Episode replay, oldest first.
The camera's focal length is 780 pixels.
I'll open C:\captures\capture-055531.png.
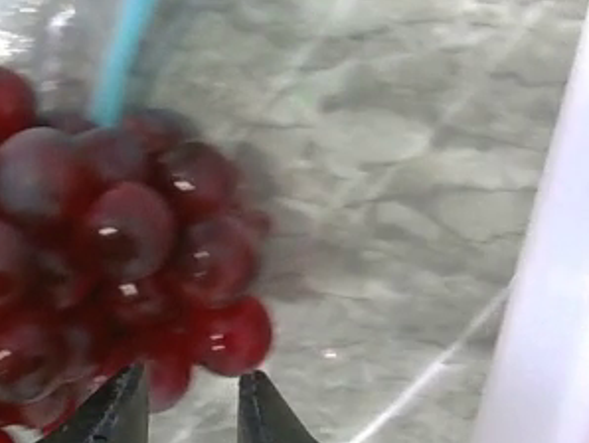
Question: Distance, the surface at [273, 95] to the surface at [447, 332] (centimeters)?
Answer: 7.5

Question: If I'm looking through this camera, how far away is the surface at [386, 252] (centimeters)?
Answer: 20.1

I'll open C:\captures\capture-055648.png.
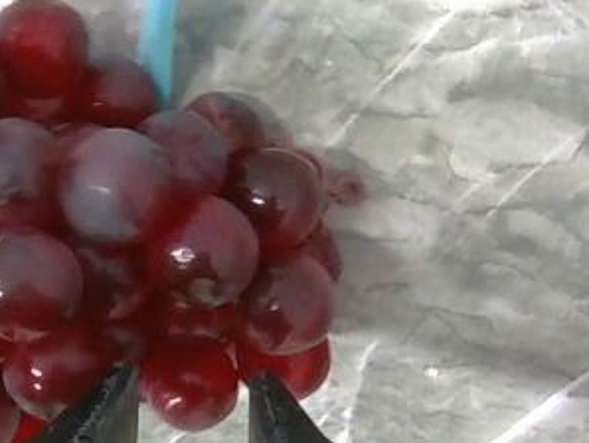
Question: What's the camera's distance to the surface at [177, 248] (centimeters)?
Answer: 13.2

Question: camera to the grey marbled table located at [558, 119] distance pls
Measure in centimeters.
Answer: 16.2

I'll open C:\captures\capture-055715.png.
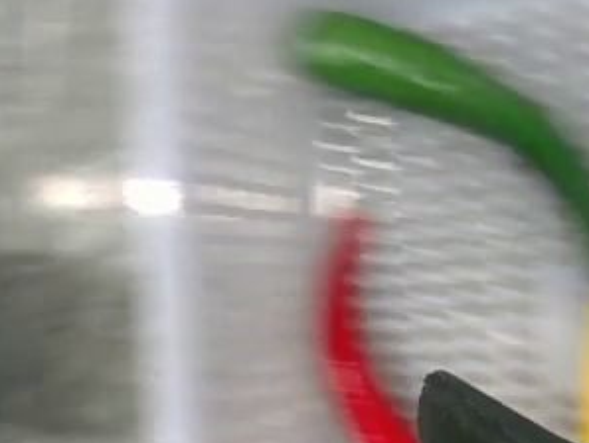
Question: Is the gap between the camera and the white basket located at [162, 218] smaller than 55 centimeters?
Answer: yes

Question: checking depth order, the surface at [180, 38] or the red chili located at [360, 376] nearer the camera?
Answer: surface at [180, 38]

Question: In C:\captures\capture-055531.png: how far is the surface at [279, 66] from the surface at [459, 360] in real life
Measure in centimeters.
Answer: 8.8

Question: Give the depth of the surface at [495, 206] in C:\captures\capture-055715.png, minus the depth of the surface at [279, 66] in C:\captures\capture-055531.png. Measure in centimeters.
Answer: 13.2

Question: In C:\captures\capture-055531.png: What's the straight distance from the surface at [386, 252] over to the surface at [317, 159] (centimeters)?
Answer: 2.9

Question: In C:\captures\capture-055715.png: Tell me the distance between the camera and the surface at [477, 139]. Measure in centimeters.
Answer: 32.9

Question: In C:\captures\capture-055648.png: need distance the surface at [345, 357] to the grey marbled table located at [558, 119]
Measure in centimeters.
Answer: 7.4

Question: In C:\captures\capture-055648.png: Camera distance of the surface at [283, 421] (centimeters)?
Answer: 11.1

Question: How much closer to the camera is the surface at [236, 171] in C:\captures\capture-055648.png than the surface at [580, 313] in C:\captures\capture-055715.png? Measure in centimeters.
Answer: 16.7

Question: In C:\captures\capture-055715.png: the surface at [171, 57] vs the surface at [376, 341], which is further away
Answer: surface at [376, 341]

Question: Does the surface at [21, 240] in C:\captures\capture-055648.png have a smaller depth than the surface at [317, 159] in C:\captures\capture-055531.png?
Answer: yes

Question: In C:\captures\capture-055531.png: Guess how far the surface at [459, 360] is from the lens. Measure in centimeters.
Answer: 20.6

